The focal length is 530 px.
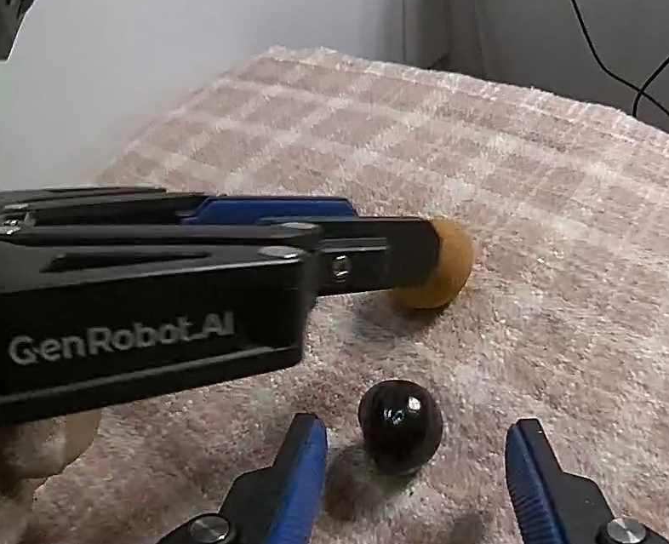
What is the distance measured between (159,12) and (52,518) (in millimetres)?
303

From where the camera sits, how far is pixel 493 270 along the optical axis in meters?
0.176

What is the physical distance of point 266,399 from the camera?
0.524 ft

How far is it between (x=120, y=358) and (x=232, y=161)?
20.6cm

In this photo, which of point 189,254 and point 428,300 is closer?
point 189,254

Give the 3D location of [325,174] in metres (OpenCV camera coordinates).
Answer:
(-0.004, -0.043, 0.232)

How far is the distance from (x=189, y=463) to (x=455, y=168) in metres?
0.157

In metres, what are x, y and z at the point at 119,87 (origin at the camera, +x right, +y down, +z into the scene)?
(-0.144, -0.121, 0.310)

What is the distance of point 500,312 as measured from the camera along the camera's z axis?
163 mm

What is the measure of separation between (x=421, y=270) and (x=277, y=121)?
170 millimetres

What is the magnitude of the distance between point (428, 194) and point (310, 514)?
0.144 m

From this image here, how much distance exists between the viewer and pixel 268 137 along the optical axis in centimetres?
26.6

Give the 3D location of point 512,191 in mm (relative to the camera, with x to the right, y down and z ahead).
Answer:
(71, -33, 202)

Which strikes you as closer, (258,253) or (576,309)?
(258,253)

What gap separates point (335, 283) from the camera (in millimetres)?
117

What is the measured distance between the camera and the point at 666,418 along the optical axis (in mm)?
124

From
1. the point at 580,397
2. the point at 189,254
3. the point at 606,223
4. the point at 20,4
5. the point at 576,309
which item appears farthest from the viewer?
the point at 606,223

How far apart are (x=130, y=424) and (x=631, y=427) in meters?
0.156

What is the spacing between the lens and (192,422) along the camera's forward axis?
0.158 meters

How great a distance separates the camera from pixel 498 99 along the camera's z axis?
0.818ft

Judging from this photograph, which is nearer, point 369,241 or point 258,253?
point 258,253

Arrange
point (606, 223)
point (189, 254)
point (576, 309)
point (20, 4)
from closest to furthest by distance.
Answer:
point (189, 254)
point (20, 4)
point (576, 309)
point (606, 223)

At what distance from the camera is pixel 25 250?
7.2 centimetres
